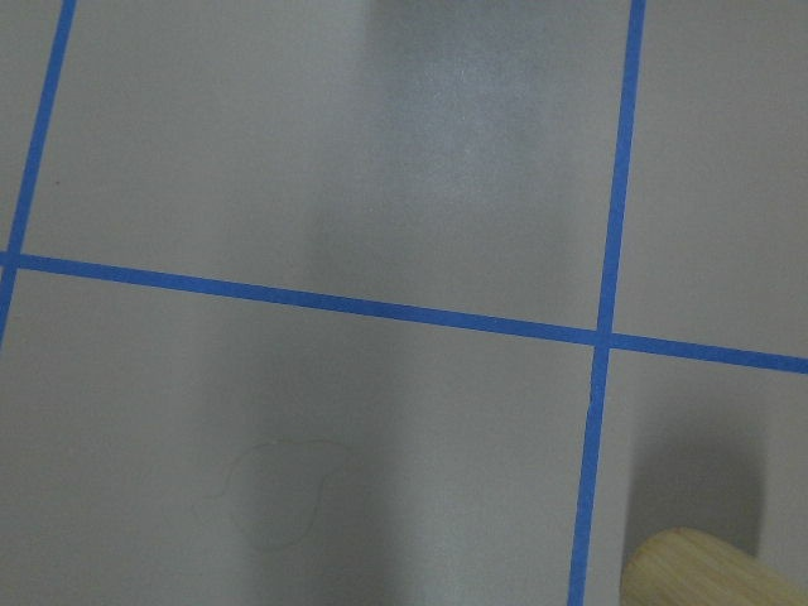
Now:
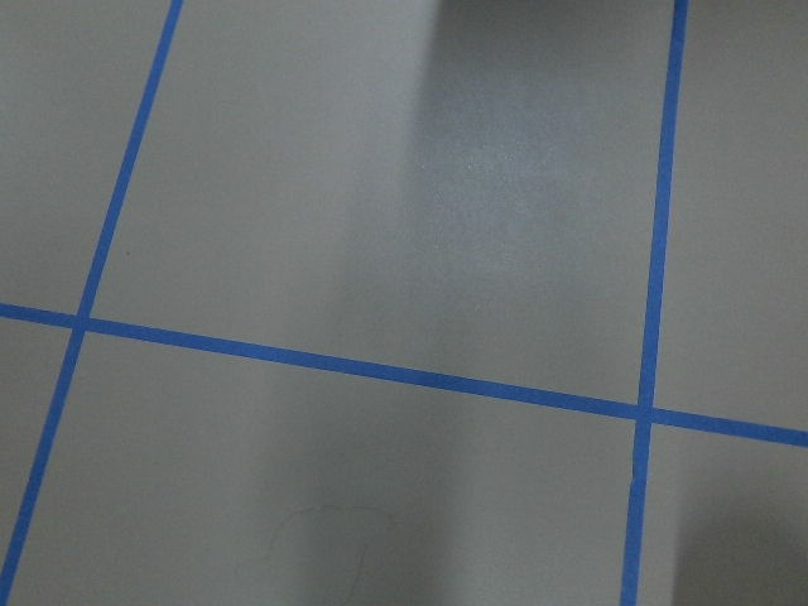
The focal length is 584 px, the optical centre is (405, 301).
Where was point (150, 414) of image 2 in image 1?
[93, 353]
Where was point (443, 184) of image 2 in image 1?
[396, 102]
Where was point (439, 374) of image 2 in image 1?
[395, 304]
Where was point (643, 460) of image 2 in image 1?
[601, 385]
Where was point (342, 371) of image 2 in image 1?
[294, 304]
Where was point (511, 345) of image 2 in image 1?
[469, 272]
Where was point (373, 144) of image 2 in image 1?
[319, 58]
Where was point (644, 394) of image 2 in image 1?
[603, 320]
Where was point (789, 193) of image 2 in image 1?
[757, 108]
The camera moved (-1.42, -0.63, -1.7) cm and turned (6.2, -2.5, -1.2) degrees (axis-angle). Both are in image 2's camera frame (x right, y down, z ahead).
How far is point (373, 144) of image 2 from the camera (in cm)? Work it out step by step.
Match in image 1: (319, 58)
Lens distortion: small
With the camera's turn undone = (319, 58) rotated by (-6.2, 2.5, 1.2) degrees = (352, 129)
Parallax in x = 352 - 373 = -21 px
Pixels from centre = 352 - 405 = -53 px
Depth = (focal length * move right - pixels from centre * move ahead) / parallax = (584 * (-1.42) - (-53) * (-1.7)) / (-21) = (-829.28 - 90.1) / (-21) = -919.38 / (-21) = 43.8 cm
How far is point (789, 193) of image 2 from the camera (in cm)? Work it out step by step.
Match in image 1: (757, 108)
Lens distortion: small
With the camera's turn undone = (757, 108) rotated by (-6.2, 2.5, 1.2) degrees = (785, 179)
Parallax in y = 179 - 193 = -14 px
Pixels from centre = 179 - 301 = -122 px
Depth = (focal length * move down - pixels from centre * move ahead) / parallax = (584 * (-0.63) - (-122) * (-1.7)) / (-14) = (-367.92 - 207.4) / (-14) = -575.32 / (-14) = 41.1 cm
